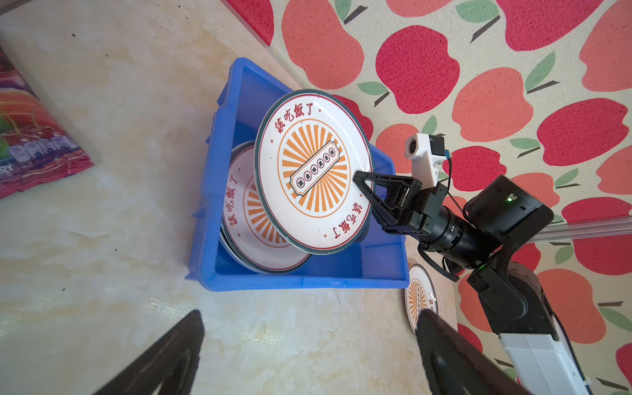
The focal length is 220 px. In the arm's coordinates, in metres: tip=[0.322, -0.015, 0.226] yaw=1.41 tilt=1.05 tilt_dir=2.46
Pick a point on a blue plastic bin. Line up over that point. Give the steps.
Blue plastic bin: pixel (372, 265)
Where the gripper would land: (180, 303)
Gap right in the picture: about 0.333 m
Gap up in the picture: about 0.053 m
Picture right, in the arm's axes = (cos(yaw), sin(yaw)) = (cos(1.41), sin(1.41)) = (0.160, 0.987)
Picture up, in the arm's axes = (-sin(yaw), cos(yaw)) = (-0.987, 0.160)
Move = gap right * picture right + gap up * picture up = 0.333 * (0.160, 0.987) + 0.053 * (-0.987, 0.160) = (0.001, 0.337) m
Target = tip + move = (0.322, -0.015) + (0.001, 0.337) = (0.323, 0.322) m
Distance to move = sqrt(0.001^2 + 0.337^2) = 0.337 m
Lined up before the move (within 0.02 m)? 0.337 >= 0.02, so no
